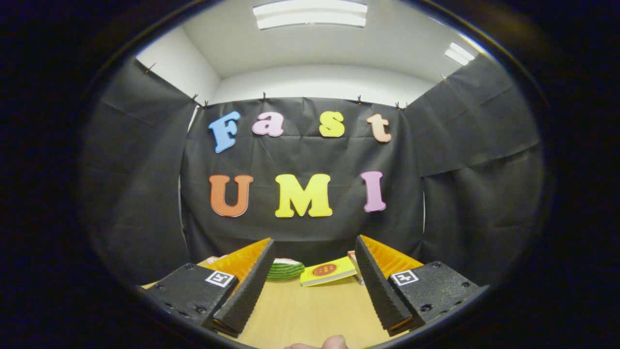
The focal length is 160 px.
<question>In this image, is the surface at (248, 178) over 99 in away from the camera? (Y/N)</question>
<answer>N</answer>
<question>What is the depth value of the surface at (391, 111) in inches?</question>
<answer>Looks like 48.2 in.</answer>
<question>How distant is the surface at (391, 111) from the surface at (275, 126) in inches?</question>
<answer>Just about 41.6 in.</answer>
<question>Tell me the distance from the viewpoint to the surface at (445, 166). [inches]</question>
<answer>It's roughly 31.6 in from the lens.</answer>
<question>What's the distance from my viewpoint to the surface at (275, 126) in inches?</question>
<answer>44.3 in from the camera.</answer>
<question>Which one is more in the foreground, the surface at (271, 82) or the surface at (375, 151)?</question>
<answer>The surface at (375, 151), I think.</answer>
